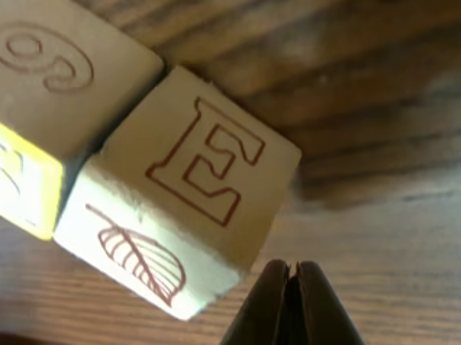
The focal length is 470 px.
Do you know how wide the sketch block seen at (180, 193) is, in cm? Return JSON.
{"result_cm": 3.1}
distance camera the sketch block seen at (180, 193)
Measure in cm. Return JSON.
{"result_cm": 7.7}
